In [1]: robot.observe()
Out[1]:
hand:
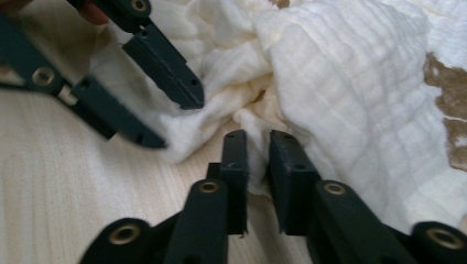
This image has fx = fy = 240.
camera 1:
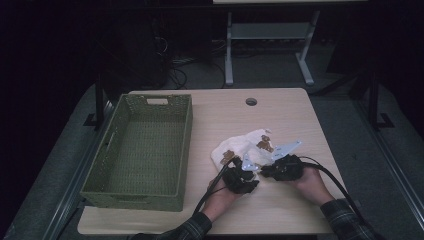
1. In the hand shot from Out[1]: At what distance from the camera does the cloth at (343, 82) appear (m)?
0.072 metres
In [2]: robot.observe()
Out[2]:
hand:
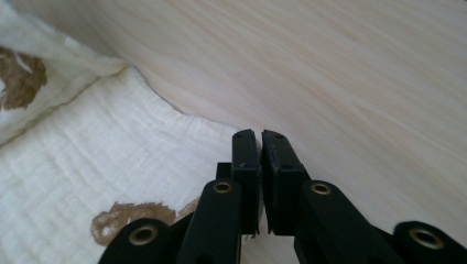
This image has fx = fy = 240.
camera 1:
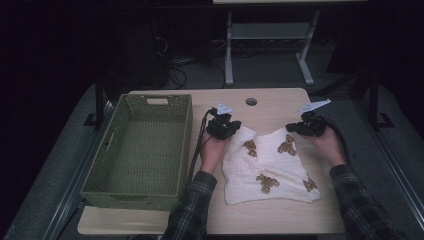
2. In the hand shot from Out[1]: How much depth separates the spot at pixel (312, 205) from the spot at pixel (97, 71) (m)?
0.070 metres
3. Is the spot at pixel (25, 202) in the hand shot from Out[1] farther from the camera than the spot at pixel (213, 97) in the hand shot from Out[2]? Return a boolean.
false
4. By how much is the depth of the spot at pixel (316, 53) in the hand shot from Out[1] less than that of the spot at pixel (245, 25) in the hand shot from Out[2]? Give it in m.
0.131 metres
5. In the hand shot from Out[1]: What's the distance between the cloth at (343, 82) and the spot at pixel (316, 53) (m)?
0.012 metres
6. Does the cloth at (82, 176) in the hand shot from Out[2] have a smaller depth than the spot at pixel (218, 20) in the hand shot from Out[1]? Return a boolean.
false
